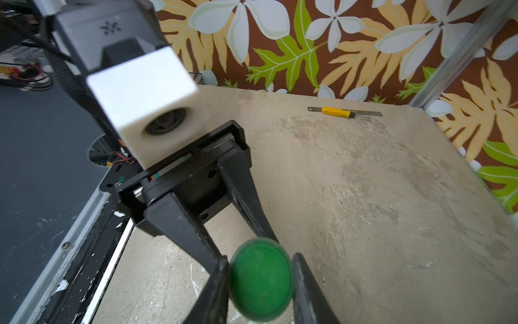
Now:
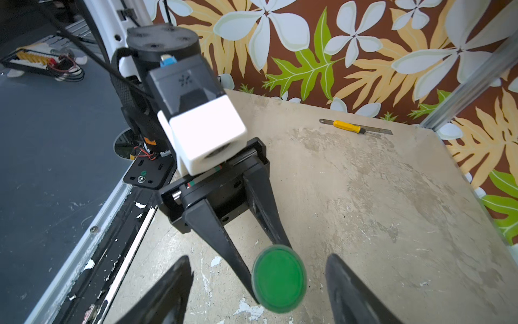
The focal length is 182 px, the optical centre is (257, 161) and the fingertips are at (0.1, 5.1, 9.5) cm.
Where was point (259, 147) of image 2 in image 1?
[236, 130]
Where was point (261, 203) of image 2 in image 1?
[239, 192]
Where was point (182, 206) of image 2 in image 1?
[145, 204]
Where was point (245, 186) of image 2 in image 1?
[222, 176]
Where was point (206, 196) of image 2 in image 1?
[173, 190]
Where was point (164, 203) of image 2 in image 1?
[123, 202]
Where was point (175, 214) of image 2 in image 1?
[139, 215]
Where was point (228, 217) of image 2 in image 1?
[207, 213]
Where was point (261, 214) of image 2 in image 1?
[241, 205]
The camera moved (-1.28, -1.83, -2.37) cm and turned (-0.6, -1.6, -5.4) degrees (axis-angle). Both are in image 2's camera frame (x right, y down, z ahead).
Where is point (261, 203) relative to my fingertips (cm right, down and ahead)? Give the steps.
Same point in image 1: (239, 192)
Lens distortion: small
With the camera's turn undone = (239, 192) rotated by (0.6, 1.6, 5.4) degrees = (241, 188)
Shift in x = 241 − 261 = -20 px
Pixels from centre = 241 − 257 = -16 px
Depth = (focal length × move right − pixels from centre × move ahead) ÷ shift = (182 × (-1.28) − (-16) × (-2.37)) ÷ (-20) = (-232.96 − 37.92) ÷ (-20) = -270.88 ÷ (-20) = 13.5 cm
Right of the camera ≈ 0.3 cm
Down from the camera ≈ 2.9 cm
Offset = (right, down, depth) − fingertips = (0.3, 2.9, 13.5) − (0.1, 5.1, 9.5) = (0.2, -2.2, 4.0) cm
Between the fingers? no
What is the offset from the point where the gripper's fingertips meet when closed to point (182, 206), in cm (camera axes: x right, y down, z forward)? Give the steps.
Same point in image 1: (145, 204)
Lens distortion: small
With the camera's turn undone = (145, 204) rotated by (0.6, 1.6, 5.4) degrees = (149, 191)
Shift in x = 149 − 182 = -33 px
Pixels from centre = 149 − 257 = -108 px
Depth = (focal length × move right − pixels from centre × move ahead) ÷ shift = (182 × (-1.28) − (-108) × (-2.37)) ÷ (-33) = (-232.96 − 255.96) ÷ (-33) = -488.92 ÷ (-33) = 14.8 cm
Right of the camera ≈ -6.2 cm
Down from the camera ≈ 3.4 cm
Offset = (right, down, depth) − fingertips = (-6.2, 3.4, 14.8) − (0.1, 5.1, 9.5) = (-6.3, -1.7, 5.3) cm
Between the fingers? no
